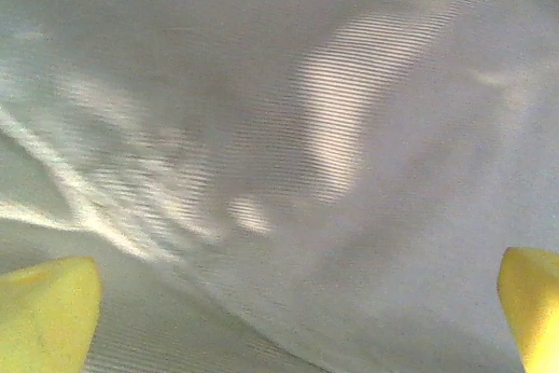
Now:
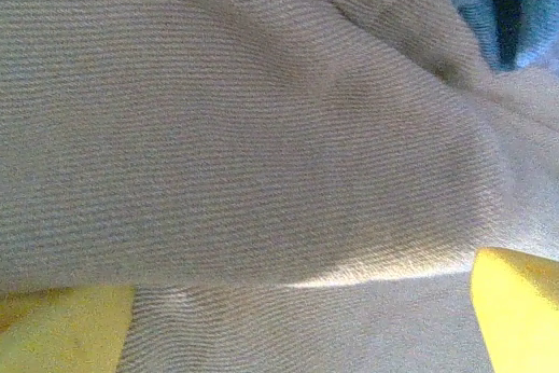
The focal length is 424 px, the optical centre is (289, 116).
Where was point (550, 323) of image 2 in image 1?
on the gripper
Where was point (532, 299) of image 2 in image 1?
on the gripper
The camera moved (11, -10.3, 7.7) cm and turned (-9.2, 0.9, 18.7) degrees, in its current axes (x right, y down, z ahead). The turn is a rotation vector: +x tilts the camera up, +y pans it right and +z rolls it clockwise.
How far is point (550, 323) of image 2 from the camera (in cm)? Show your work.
Same point in image 1: it moves with the camera, so can't triangulate
Estimated depth ≈ 6.5 cm
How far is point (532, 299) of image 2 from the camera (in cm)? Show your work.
Same point in image 1: it moves with the camera, so can't triangulate
Estimated depth ≈ 7.0 cm
